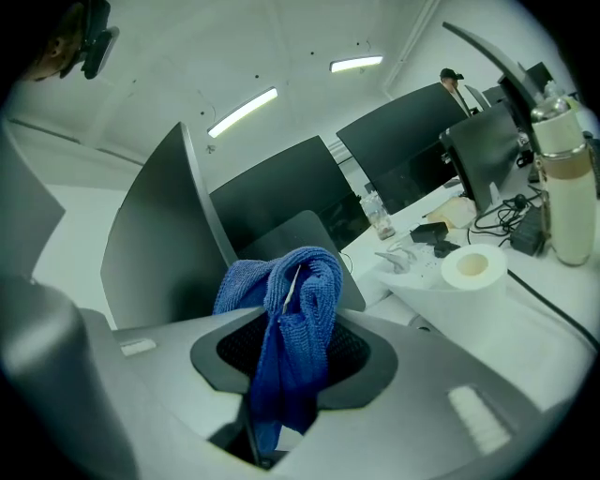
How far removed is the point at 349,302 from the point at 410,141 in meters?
0.559

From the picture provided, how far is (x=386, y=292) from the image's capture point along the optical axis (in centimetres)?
28.6

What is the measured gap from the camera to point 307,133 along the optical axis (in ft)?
8.769

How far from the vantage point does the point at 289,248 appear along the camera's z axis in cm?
25.6

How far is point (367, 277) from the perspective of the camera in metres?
0.394

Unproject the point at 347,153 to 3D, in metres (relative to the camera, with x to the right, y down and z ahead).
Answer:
(1.074, -1.862, 2.831)

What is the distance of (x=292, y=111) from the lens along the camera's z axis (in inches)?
95.26

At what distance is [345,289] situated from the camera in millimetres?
249

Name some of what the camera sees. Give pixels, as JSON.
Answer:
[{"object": "tall bottle", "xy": [567, 179]}, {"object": "monitor", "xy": [155, 235]}, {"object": "cloth", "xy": [292, 310]}]

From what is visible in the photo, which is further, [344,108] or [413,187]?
[344,108]

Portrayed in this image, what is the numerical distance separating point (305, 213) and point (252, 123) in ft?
10.328

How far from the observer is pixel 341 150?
267.7 centimetres

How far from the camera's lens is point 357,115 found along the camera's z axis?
2.463 metres

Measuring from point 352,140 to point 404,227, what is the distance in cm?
40.6

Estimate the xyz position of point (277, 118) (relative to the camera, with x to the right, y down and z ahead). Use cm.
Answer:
(-45.1, -246.7, 245.4)

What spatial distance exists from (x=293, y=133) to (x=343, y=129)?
2.939 meters

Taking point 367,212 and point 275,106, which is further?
point 275,106

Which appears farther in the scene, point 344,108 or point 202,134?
point 344,108
